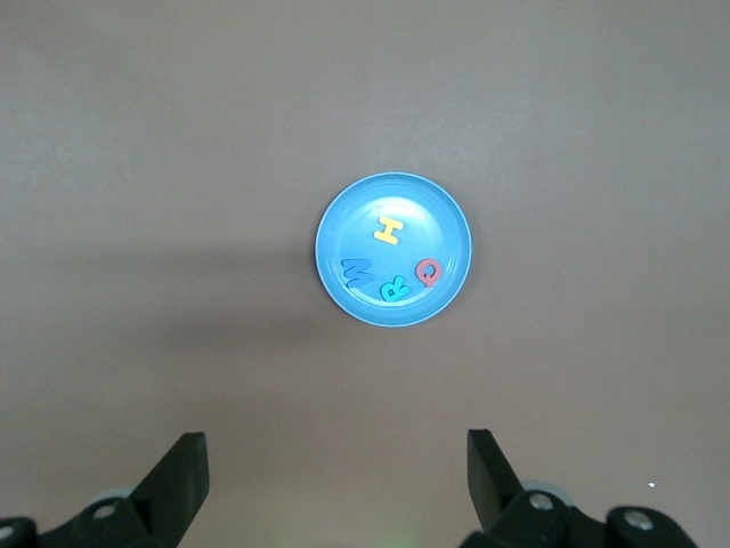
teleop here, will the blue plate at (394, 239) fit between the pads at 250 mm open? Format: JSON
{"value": true}
